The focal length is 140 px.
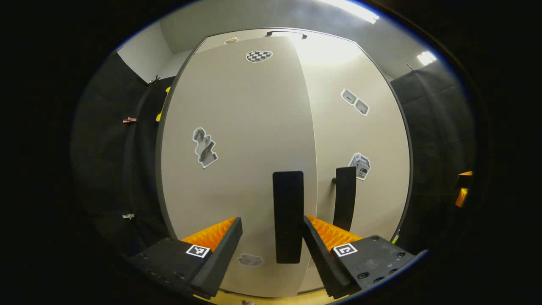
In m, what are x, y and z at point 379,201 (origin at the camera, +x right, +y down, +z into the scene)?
(0.204, 0.098, 0.179)

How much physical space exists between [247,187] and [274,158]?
5.4 centimetres

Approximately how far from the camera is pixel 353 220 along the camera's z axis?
0.179m

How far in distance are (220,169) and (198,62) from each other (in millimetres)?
266

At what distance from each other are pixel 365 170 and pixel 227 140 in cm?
22.3

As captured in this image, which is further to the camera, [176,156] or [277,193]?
[176,156]

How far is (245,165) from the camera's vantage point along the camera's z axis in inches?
6.51

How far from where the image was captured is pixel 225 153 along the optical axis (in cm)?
16.9

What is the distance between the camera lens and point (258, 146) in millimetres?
165

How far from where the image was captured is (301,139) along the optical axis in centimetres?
15.9

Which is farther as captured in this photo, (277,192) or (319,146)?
(319,146)

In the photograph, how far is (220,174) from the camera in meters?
0.168

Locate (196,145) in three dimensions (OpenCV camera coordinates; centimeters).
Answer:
(-10.7, -1.6, 17.5)

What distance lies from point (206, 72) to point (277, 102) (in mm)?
163

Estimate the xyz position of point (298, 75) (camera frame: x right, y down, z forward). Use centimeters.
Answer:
(4.2, -13.8, 16.9)

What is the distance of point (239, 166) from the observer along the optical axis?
0.166 m

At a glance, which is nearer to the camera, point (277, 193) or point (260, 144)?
point (277, 193)

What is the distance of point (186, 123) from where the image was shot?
179mm

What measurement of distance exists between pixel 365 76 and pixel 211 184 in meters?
0.398

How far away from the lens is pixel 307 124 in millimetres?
160

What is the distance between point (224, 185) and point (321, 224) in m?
0.129

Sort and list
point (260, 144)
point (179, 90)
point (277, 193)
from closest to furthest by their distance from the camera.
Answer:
point (277, 193), point (260, 144), point (179, 90)

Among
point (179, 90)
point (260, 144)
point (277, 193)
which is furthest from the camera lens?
point (179, 90)
